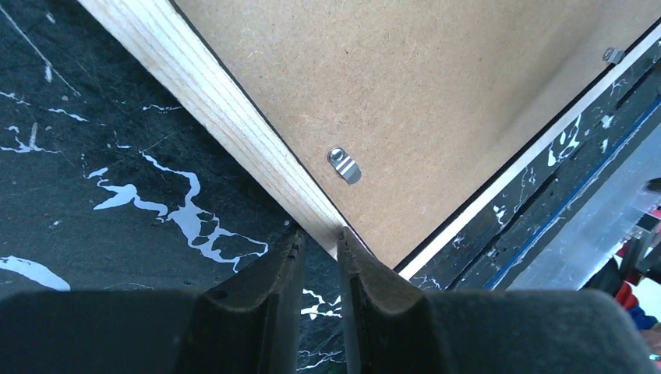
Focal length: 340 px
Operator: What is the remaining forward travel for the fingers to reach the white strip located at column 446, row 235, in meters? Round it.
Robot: 0.03 meters
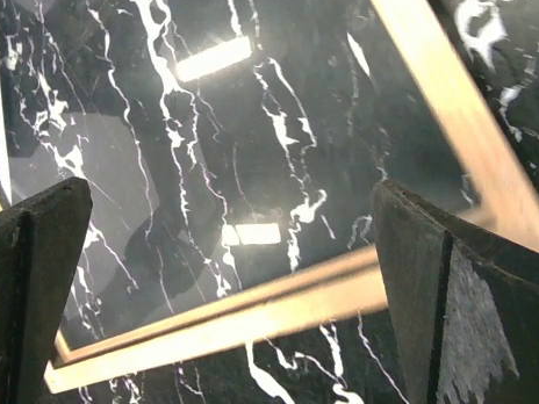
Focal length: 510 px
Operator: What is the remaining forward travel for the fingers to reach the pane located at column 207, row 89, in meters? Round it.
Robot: 0.09 meters
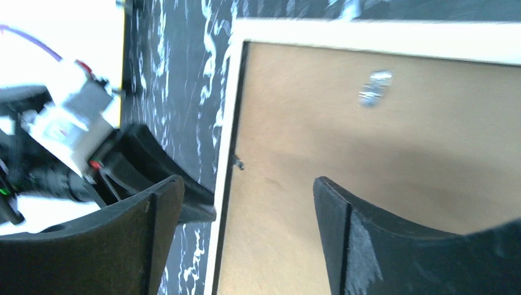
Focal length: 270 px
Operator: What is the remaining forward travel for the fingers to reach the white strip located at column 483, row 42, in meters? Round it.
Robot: 0.03 meters
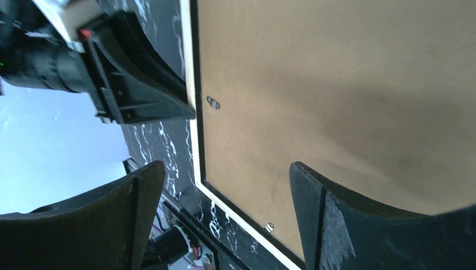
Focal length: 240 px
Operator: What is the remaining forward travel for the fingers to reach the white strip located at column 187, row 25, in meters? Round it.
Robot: 0.15 meters
